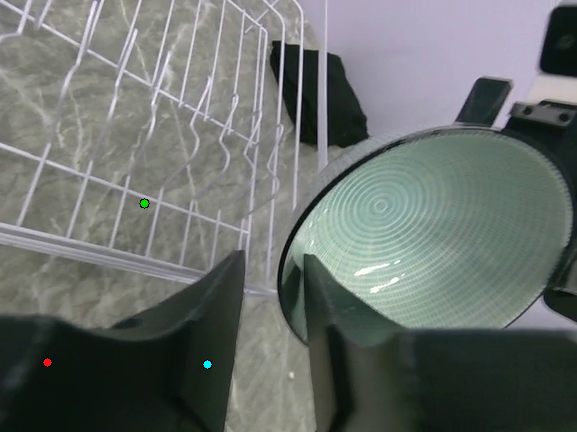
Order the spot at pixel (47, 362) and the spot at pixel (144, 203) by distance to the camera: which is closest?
the spot at pixel (47, 362)
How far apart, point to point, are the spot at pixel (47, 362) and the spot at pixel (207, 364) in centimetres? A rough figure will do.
5 cm
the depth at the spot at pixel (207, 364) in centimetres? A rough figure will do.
8 cm
